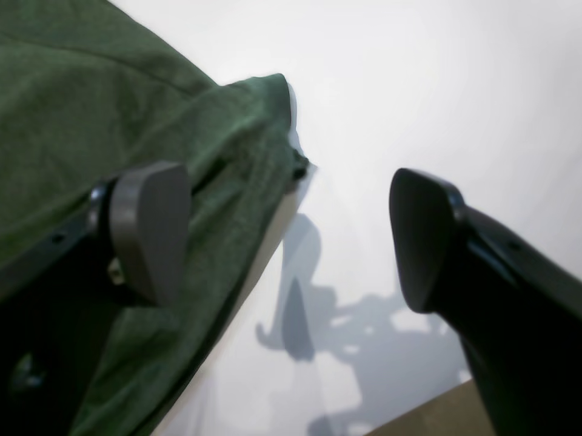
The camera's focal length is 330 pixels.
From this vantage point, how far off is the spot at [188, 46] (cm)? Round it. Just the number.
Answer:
23
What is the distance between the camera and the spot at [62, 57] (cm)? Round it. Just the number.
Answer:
21
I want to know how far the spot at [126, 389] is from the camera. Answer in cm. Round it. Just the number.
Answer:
22
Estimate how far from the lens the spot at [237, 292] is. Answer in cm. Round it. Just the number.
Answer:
23
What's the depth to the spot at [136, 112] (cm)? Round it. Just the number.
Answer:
22
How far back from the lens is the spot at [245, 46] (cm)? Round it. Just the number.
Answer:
23
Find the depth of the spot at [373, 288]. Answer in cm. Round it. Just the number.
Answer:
23
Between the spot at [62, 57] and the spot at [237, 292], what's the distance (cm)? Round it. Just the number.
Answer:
19
